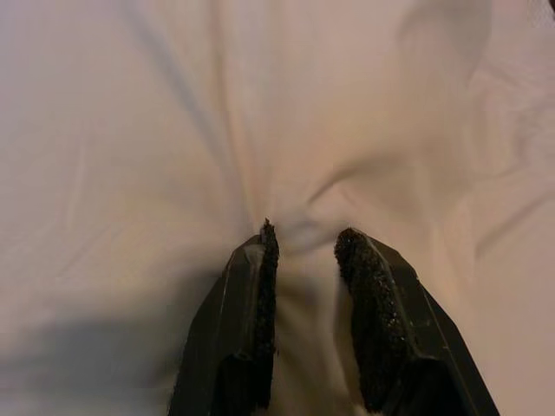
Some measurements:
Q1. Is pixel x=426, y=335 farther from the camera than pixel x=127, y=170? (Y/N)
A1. N

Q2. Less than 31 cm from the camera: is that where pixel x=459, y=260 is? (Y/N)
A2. Y

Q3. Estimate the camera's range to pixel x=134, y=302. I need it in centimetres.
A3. 8.8 cm

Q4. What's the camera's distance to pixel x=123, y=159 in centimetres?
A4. 10.0 cm

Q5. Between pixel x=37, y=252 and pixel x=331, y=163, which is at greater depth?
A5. pixel x=331, y=163

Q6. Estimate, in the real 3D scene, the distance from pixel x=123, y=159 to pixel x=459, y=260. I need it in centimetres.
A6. 11.8 cm

